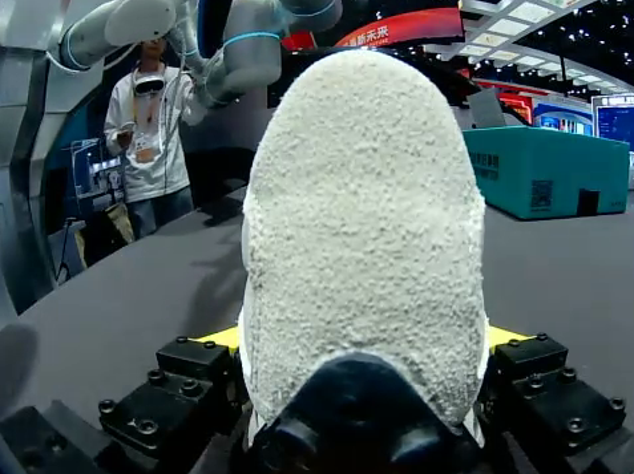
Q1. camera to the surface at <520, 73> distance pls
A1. 482 cm

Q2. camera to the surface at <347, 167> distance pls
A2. 6 cm

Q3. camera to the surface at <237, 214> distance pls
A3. 53 cm

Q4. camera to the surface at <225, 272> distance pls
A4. 27 cm

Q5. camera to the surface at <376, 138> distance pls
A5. 6 cm

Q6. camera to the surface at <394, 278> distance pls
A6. 6 cm

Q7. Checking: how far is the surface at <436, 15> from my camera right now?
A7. 438 cm

